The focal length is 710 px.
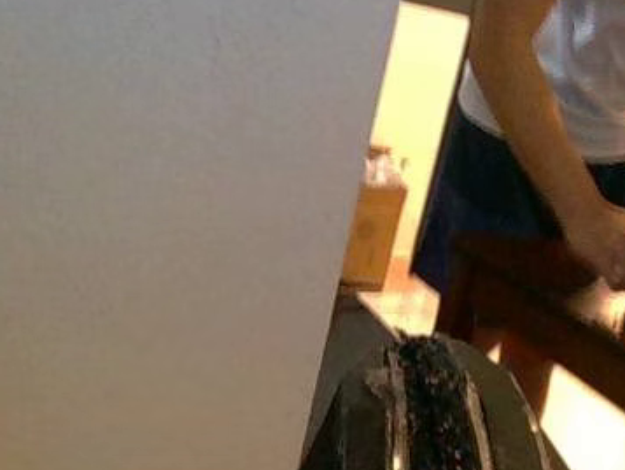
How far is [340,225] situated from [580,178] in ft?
1.040

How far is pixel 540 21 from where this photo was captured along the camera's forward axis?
0.787 m

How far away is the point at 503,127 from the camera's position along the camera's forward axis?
0.807 m

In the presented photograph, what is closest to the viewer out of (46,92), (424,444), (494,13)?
(424,444)

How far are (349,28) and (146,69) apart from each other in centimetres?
16.0

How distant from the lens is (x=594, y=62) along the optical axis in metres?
0.879

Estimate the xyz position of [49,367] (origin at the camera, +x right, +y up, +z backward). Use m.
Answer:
(-0.203, -0.103, -0.552)

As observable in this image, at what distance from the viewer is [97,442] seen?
58.2cm

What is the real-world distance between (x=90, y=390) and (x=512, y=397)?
53.5 centimetres

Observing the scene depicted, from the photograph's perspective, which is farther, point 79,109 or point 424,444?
point 79,109

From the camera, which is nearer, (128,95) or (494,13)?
(128,95)

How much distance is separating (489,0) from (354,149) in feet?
1.015

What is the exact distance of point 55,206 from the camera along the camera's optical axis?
52.1cm

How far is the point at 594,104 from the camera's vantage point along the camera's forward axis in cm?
91.3

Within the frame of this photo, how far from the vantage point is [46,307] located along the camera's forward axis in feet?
1.768

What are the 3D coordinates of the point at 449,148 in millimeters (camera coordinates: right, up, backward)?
(191, 120, -989)

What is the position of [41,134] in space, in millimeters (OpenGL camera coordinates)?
(-188, 69, -505)

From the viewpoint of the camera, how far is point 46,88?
19.59 inches

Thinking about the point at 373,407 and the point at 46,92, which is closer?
the point at 373,407

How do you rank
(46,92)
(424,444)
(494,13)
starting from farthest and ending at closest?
(494,13), (46,92), (424,444)

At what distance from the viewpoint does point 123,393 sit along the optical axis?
0.579m

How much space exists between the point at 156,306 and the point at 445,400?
1.668 feet
